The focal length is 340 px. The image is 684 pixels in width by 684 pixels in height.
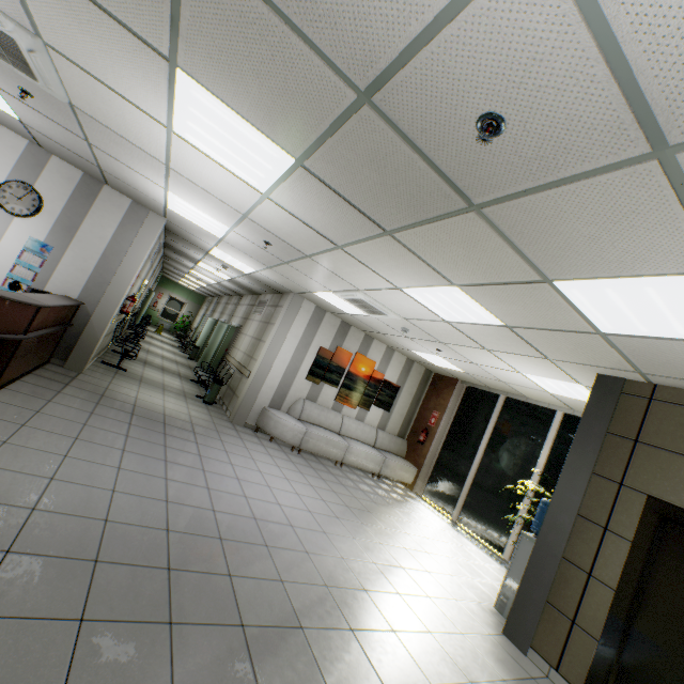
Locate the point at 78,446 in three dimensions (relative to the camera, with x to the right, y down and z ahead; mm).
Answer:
(-2905, 1149, 3771)

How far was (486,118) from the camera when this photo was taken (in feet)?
5.40

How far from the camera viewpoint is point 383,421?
9.69 m

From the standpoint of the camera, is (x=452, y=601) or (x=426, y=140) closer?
(x=426, y=140)

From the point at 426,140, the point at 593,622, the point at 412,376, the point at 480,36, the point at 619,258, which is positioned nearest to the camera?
the point at 480,36

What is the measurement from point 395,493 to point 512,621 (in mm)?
4331

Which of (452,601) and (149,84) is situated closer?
(149,84)

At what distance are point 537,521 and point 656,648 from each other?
1505 mm

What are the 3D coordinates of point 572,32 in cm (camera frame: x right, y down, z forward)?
(81, -109, 121)

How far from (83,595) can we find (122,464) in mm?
1930

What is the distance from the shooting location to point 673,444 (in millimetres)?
3498

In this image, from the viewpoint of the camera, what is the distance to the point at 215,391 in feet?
27.6

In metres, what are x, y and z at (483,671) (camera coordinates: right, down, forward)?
(1.29, 3.01, 3.12)

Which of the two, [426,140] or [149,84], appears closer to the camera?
[426,140]

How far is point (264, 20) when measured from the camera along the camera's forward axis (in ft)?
5.53

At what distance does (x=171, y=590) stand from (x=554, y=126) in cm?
361

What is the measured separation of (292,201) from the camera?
347 centimetres

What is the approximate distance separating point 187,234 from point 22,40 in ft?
14.7

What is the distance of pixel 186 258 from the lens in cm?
1034

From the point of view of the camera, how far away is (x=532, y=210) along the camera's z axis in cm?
211

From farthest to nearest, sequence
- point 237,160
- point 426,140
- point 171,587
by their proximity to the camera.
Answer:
1. point 237,160
2. point 171,587
3. point 426,140

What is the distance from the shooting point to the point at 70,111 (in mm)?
3775

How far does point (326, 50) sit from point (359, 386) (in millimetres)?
7885
